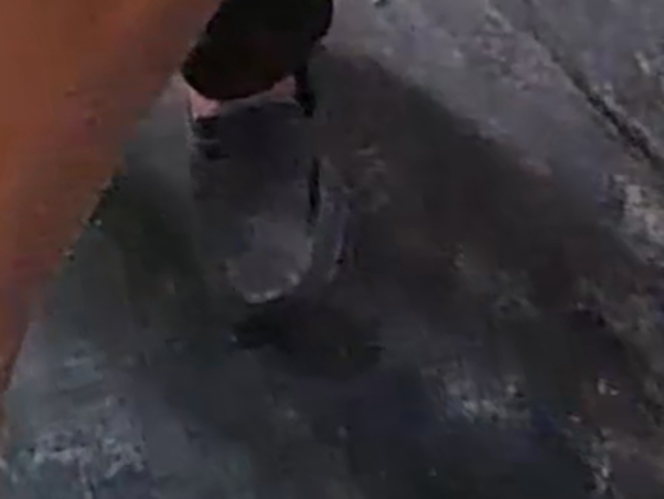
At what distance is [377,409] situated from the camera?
0.831m

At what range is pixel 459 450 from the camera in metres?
0.821

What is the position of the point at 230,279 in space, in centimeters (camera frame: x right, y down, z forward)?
(-6.9, 2.0, 83.1)

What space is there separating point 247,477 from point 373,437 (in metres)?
0.088

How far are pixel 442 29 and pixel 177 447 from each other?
0.384m

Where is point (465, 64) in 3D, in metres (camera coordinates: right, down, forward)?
(0.101, -0.140, 0.944)

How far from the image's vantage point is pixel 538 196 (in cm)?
89.6

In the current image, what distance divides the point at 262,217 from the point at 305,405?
0.424ft

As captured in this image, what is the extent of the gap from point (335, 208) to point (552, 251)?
157 mm

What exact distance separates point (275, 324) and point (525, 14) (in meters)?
0.313

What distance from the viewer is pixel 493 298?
86.3cm

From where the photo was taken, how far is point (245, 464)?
31.64 inches

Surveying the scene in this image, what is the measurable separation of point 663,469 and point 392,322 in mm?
197

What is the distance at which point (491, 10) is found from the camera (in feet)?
3.122

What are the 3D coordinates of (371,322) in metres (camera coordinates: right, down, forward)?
(0.027, 0.050, 0.852)

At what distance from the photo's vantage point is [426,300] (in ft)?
2.812

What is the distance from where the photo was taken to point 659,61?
909 millimetres

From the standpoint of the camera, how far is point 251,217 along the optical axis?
83.5cm
